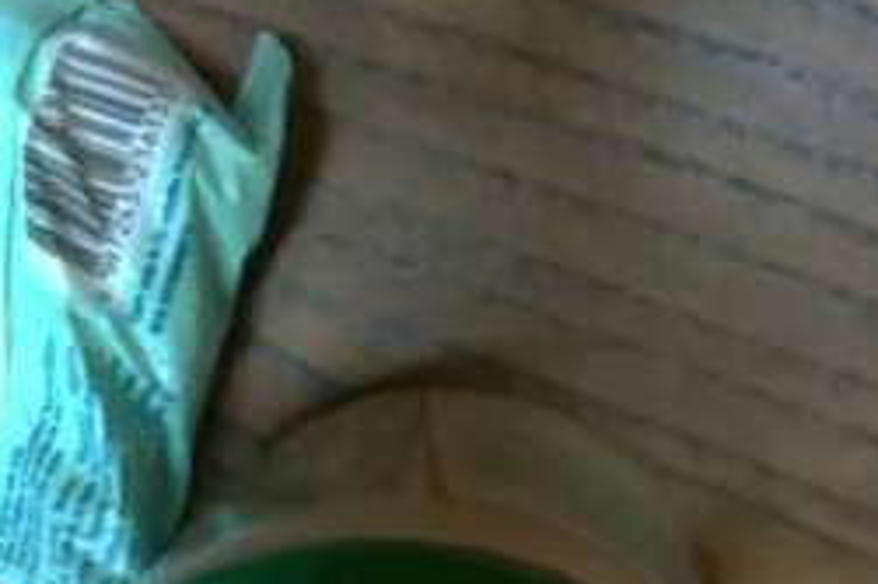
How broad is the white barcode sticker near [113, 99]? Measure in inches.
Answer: 0.5 in
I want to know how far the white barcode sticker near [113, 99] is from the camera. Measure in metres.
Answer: 0.120 m
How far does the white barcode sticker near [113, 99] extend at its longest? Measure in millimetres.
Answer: 23 mm
